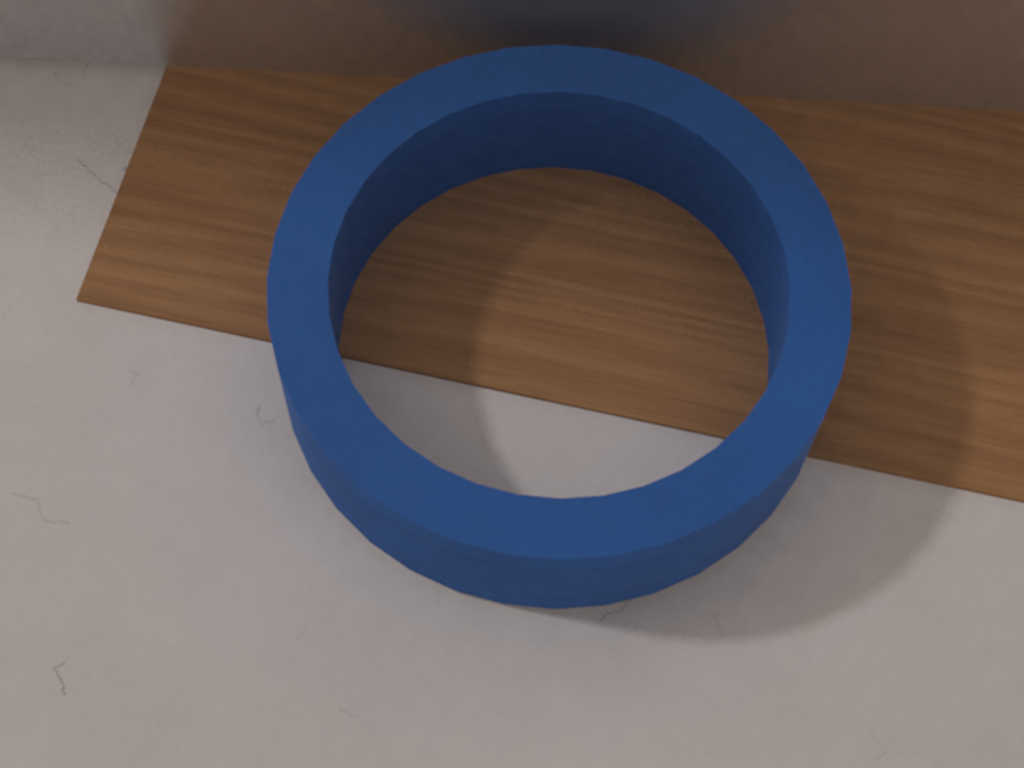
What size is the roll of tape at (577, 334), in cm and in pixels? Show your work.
True size ≈ 9.5 cm
Opposite edges: (285, 208), (814, 437)
Size in pixels = √((814 − 285)² + (437 − 208)²) = 576 px
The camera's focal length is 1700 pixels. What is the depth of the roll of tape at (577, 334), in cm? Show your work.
Distance from the camera = focal length × true size / size in pixels = 1700 × 9.5 / 576 = 28.0 cm
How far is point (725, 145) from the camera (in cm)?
29.2
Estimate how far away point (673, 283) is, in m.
0.307
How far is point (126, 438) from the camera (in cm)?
29.4
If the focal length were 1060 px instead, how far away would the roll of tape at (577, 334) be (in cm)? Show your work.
Distance from the camera = focal length × true size / size in pixels = 1060 × 9.5 / 576 = 17.5 cm
